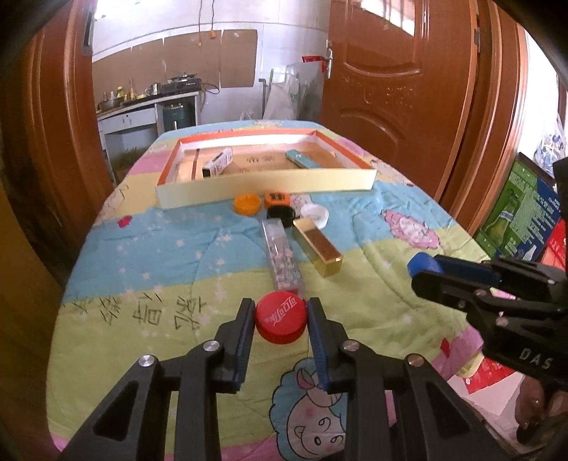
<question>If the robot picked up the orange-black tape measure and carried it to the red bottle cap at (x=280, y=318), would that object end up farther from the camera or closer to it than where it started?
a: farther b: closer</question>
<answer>b</answer>
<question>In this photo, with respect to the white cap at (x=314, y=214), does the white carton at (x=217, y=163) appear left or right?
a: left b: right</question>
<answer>a</answer>
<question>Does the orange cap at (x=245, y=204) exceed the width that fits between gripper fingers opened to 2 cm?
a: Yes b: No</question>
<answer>a</answer>
